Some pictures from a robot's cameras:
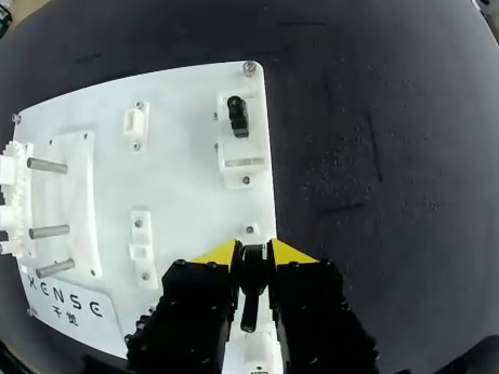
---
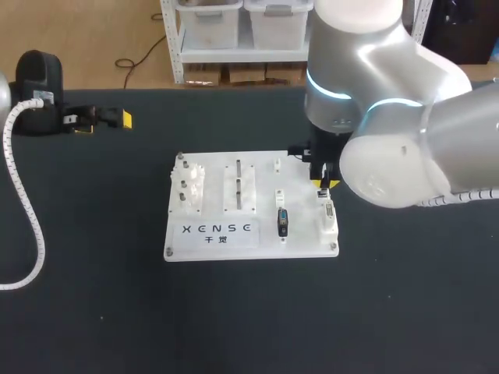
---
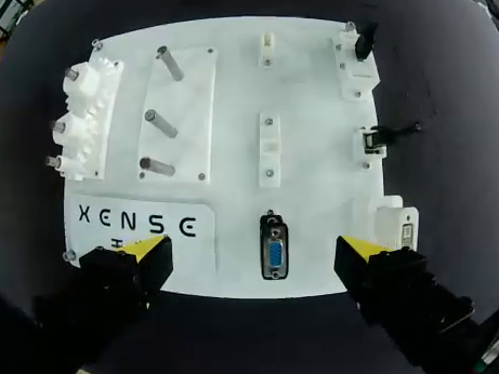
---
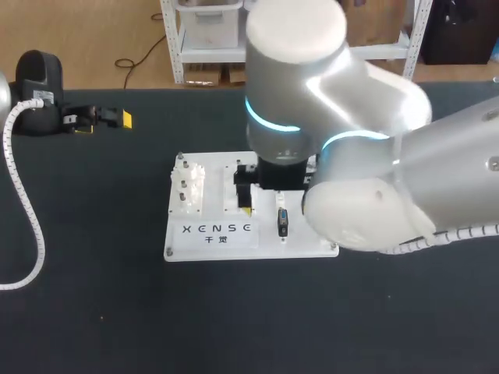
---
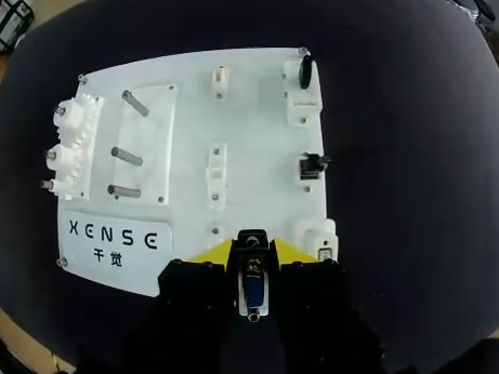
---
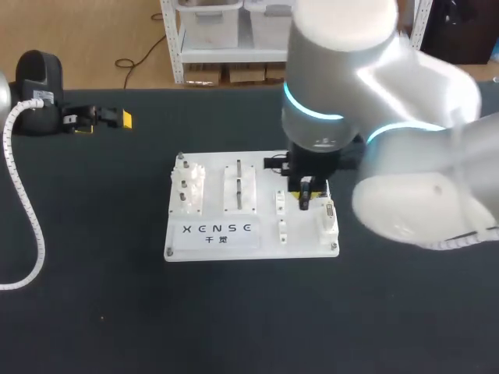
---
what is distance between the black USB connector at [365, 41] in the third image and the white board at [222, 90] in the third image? 122 mm
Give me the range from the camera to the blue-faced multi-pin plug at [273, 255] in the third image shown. 121 mm
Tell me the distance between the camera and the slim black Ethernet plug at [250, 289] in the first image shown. 94 mm
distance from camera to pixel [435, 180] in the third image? 171 mm
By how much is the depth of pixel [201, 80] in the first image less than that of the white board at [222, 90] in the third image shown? 24 mm
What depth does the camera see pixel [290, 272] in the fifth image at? 75 mm
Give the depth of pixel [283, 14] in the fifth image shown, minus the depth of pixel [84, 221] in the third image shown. 49 mm
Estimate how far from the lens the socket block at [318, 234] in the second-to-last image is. 140 mm
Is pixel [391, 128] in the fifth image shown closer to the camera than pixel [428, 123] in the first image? nope
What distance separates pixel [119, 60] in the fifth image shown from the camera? 229 mm
